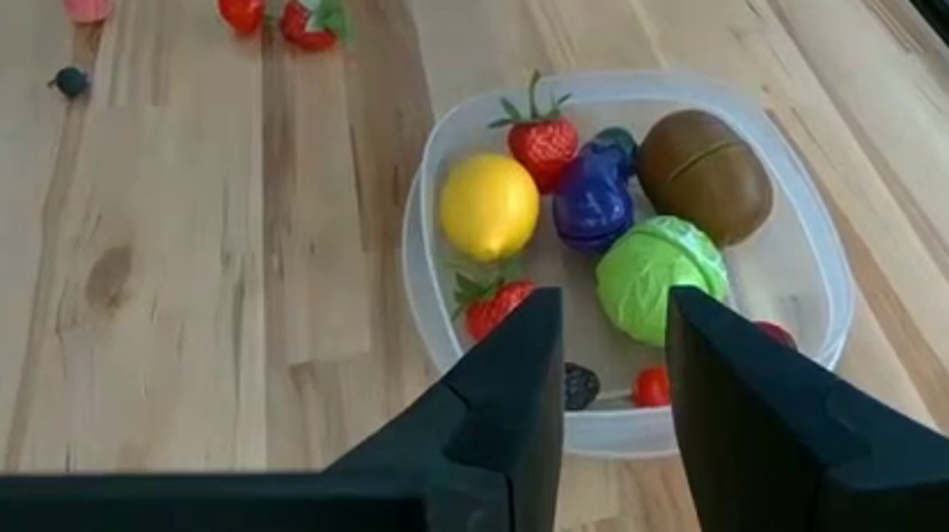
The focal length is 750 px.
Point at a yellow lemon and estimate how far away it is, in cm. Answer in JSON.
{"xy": [487, 196], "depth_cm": 31.2}
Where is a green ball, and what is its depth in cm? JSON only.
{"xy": [665, 255], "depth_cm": 29.6}
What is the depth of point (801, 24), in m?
0.471
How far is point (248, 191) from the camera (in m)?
0.358
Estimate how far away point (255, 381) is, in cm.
29.9
